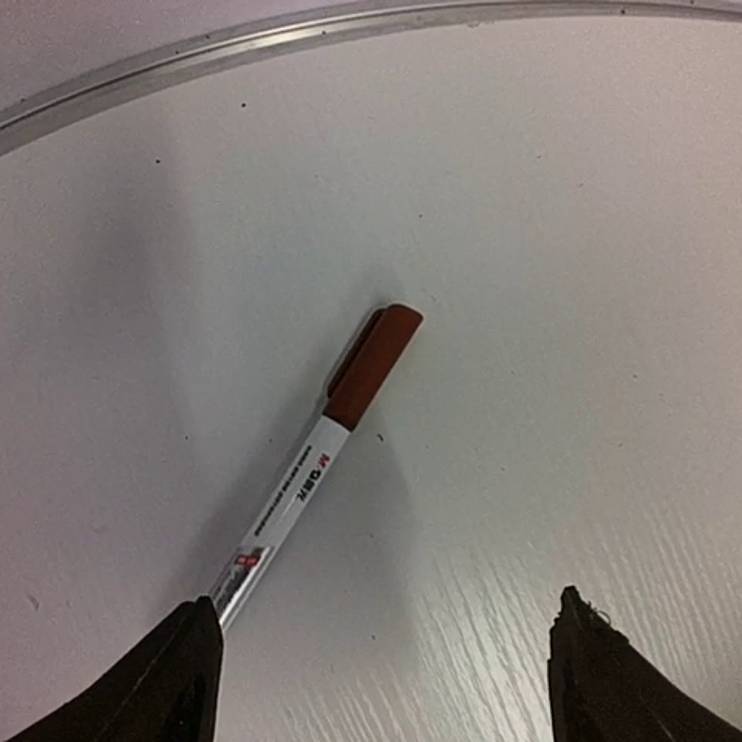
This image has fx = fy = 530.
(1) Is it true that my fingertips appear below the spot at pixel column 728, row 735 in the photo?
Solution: No
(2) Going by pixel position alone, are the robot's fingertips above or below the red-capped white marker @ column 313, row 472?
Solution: Below
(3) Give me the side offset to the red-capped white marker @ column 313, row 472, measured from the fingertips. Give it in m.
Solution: Left 0.023 metres
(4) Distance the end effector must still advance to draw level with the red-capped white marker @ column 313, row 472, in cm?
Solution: 6.4 centimetres
